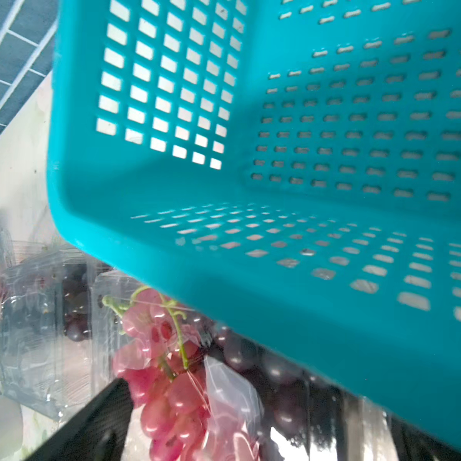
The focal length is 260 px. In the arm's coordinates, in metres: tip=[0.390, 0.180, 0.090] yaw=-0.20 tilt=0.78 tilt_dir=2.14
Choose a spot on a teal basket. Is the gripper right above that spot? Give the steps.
Teal basket: at (342, 168)
Going straight down, the gripper lands at: (320, 334)
Offset right in the image ≈ 0.016 m
Offset up in the image ≈ 0.092 m
Image right, in the arm's axes = (cos(yaw), sin(yaw)) = (cos(-0.20), sin(-0.20)) = (0.980, -0.199)
Image up, in the arm's axes = (-sin(yaw), cos(yaw)) = (0.199, 0.980)
Move = offset right · image right + offset up · image up = 0.016 · (0.980, -0.199) + 0.092 · (0.199, 0.980) = (0.034, 0.087) m
Goal = tip + move = (0.390, 0.180) + (0.034, 0.087) = (0.424, 0.267) m
Distance to move = √(0.034² + 0.087²) = 0.093 m
Lined up (within 0.02 m)? 0.093 ≥ 0.02, so no
